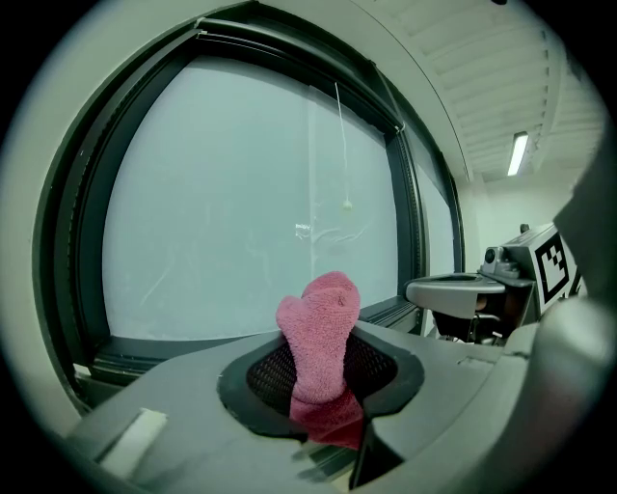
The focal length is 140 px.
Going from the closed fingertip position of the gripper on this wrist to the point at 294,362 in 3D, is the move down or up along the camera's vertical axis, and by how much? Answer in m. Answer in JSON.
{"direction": "down", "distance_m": 0.020}

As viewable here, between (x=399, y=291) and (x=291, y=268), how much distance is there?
0.46 m

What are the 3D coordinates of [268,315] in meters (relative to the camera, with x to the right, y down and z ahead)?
(-0.079, 0.128, 0.258)

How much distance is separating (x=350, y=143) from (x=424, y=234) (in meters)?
0.43

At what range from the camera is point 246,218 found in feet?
0.80

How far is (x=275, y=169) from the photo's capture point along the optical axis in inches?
10.71

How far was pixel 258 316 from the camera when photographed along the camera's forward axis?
0.814ft

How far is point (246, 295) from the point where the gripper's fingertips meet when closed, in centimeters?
18.0

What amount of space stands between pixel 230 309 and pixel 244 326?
0.137 ft

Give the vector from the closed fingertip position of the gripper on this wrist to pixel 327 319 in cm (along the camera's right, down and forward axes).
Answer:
(0.2, -1.4, -3.6)

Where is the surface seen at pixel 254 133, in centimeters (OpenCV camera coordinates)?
(-11.5, -24.0, 24.8)

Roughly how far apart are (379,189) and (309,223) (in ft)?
1.06

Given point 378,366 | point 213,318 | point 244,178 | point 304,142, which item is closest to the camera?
point 378,366

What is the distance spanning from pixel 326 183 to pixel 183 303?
38.1cm

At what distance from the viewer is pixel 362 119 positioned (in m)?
0.46

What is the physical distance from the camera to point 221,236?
22.3 centimetres

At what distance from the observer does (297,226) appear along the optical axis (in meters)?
0.30

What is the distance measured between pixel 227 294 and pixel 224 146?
274 millimetres

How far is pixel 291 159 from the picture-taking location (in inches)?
11.46

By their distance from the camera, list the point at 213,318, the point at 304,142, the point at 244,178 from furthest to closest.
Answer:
the point at 304,142
the point at 244,178
the point at 213,318

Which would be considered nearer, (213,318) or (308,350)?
(308,350)

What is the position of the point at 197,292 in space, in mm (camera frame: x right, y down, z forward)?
(-184, 74, 198)

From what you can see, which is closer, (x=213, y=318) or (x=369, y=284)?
(x=213, y=318)

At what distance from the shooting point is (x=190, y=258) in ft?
0.64

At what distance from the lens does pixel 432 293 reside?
0.12m

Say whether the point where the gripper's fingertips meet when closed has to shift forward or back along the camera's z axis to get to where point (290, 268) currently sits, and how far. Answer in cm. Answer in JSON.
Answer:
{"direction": "forward", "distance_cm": 17.6}
